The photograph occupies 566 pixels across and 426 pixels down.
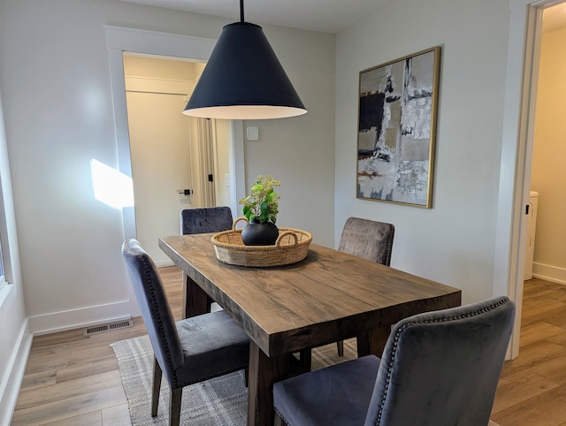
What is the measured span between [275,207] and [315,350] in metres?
1.18

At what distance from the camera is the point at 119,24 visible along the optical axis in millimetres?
2781

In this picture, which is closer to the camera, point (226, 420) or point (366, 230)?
point (226, 420)

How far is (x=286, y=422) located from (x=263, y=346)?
1.20 ft

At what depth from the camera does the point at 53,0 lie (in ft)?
8.46

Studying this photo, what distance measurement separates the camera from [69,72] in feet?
8.78

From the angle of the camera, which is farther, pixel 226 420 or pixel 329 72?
pixel 329 72

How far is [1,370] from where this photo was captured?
1876mm

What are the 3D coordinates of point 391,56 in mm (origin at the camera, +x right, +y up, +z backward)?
(866, 1255, -3002)

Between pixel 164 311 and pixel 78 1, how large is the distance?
8.05 feet

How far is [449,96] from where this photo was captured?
253 cm

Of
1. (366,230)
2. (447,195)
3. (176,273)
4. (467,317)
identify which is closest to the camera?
(467,317)

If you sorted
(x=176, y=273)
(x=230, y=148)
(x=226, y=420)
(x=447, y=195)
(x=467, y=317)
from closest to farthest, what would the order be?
(x=467, y=317), (x=226, y=420), (x=447, y=195), (x=230, y=148), (x=176, y=273)

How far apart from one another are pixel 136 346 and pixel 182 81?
10.3 ft

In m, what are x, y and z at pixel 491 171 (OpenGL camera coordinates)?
(1.28, 0.25, -2.30)

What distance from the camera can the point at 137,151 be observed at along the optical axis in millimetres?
4355

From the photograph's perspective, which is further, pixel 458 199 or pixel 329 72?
pixel 329 72

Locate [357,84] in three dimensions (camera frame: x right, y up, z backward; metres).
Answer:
(0.68, 1.16, -3.39)

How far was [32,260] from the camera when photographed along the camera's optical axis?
8.91 ft

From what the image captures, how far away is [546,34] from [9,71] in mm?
4693

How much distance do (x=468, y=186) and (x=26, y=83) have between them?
10.0 feet

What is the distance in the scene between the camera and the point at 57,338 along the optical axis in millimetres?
2715

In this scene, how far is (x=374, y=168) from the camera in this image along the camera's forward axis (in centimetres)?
323
